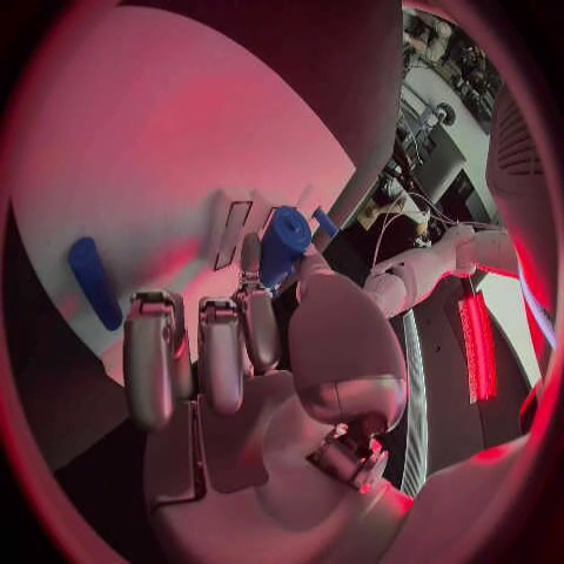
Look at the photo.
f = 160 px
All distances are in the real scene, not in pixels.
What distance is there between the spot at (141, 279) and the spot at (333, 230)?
Estimated: 23.1 cm.

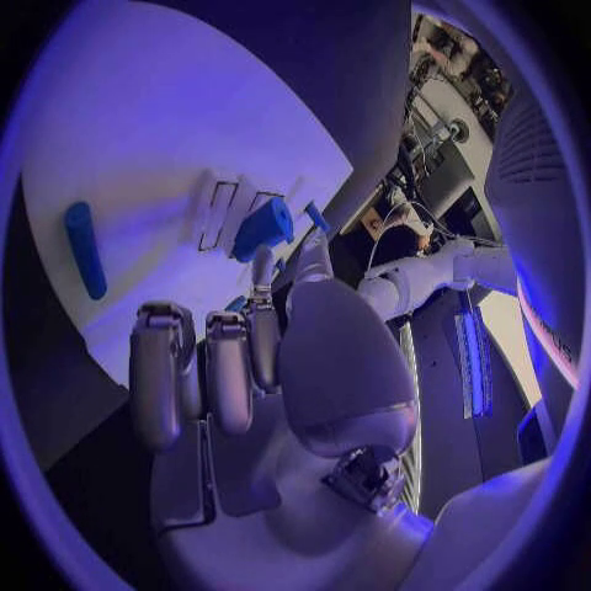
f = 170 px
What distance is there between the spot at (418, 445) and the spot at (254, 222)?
Estimated: 236.2 cm.

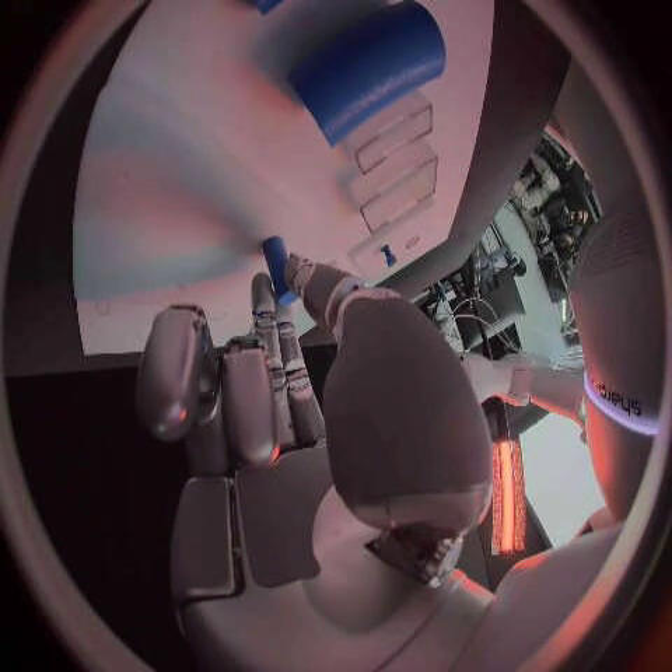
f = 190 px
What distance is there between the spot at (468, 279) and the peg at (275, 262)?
Estimated: 84.3 cm.

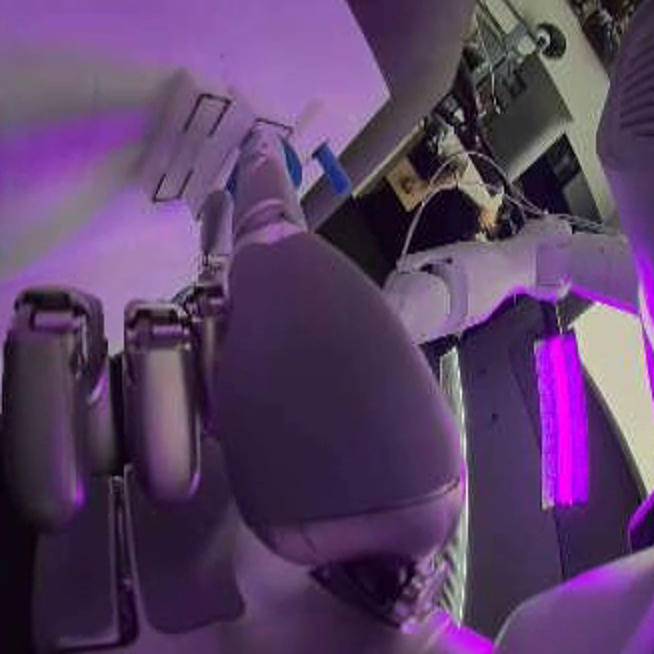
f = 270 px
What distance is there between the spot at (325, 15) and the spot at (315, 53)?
Estimated: 2.2 cm.

